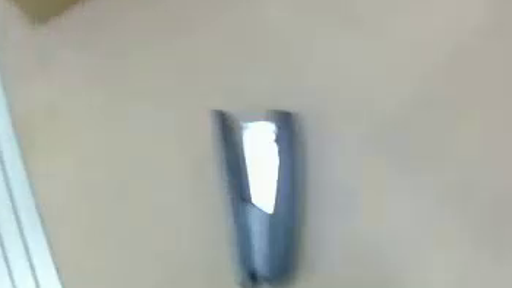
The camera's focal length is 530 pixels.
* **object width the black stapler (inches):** 2
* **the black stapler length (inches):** 4
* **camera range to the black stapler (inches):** 13
